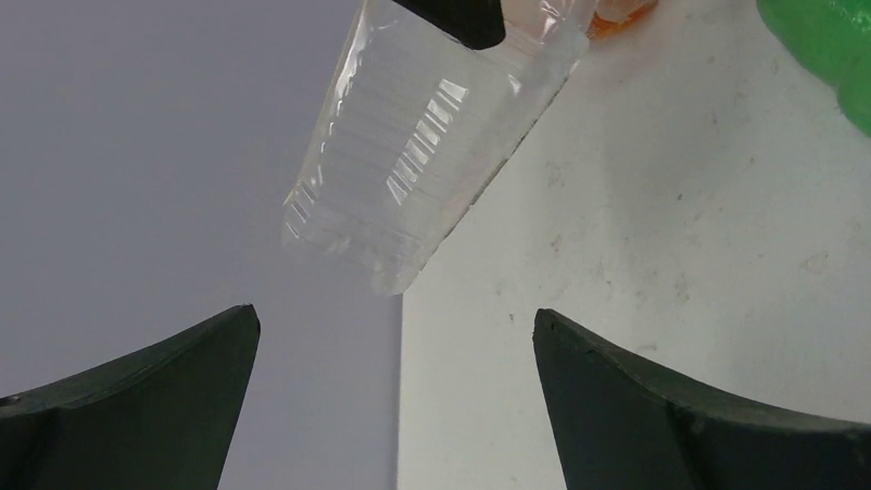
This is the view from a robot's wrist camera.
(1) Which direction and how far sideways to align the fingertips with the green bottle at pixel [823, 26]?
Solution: 0.209 m to the right.
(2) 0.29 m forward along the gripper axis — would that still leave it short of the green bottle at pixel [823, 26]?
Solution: No.
